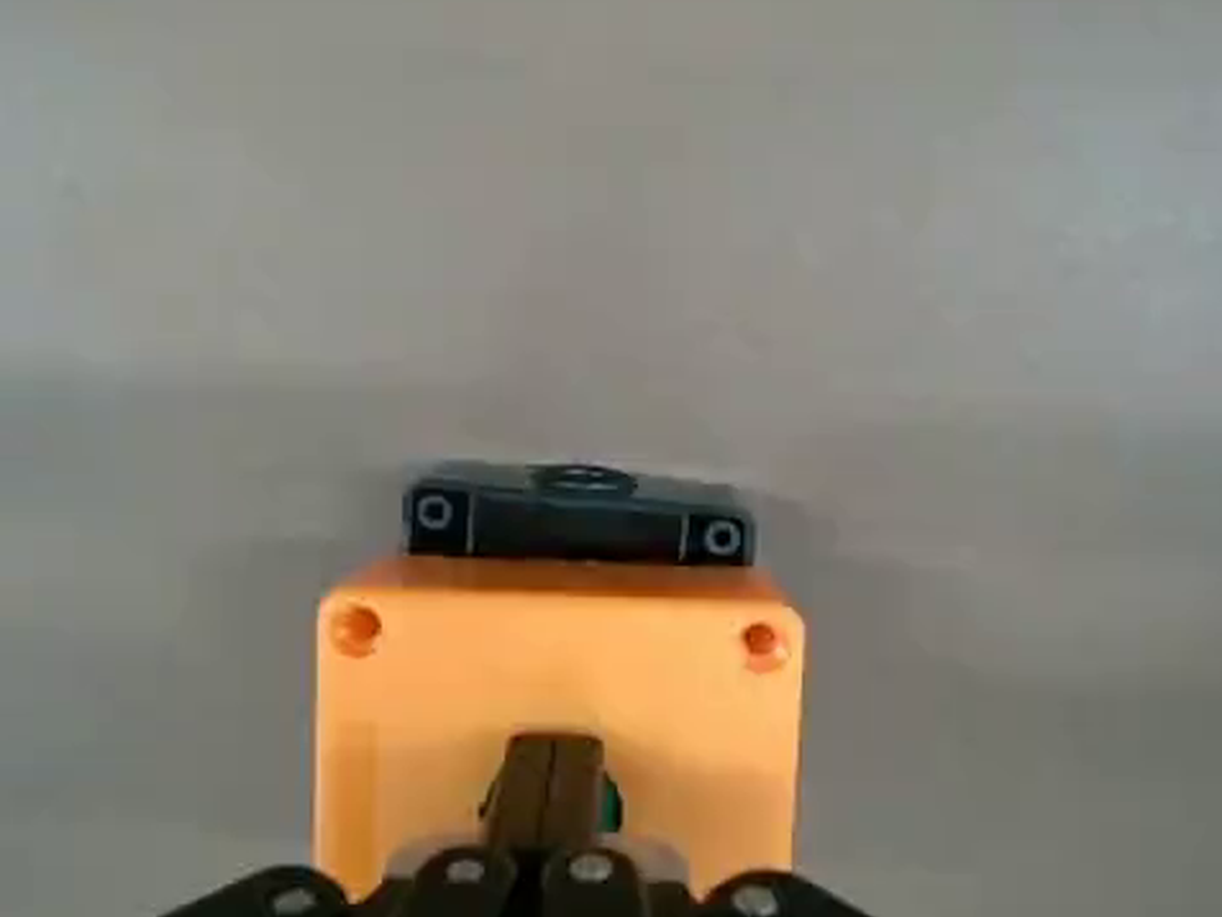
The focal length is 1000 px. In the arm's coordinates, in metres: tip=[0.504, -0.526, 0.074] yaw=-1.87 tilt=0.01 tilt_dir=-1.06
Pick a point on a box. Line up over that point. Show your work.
Box: pixel (557, 659)
Going straight down, the gripper lands at: (579, 648)
Offset right in the image ~ -0.001 m
Offset up in the image ~ 0.017 m
Image right, in the arm's axes = (cos(yaw), sin(yaw)) = (cos(-1.87), sin(-1.87)) = (-0.295, -0.956)
Image up, in the arm's axes = (-sin(yaw), cos(yaw)) = (0.956, -0.295)
Move = offset right * image right + offset up * image up = -0.001 * (-0.295, -0.956) + 0.017 * (0.956, -0.295) = (0.017, -0.004) m
Target = tip + move = (0.504, -0.526) + (0.017, -0.004) = (0.521, -0.530) m
Length of the move = sqrt(0.017**2 + (-0.004)**2) = 0.017 m
Lined up to begin with (within 0.02 m)? 0.017 < 0.02, so yes
